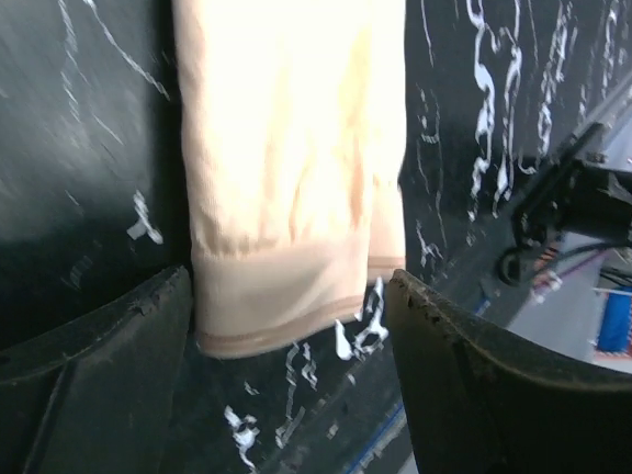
Prompt: From the wrist camera view, how far is the tan cloth at (290, 19) from the fingertips? No need to be exact.
Response: 8 cm, roughly.

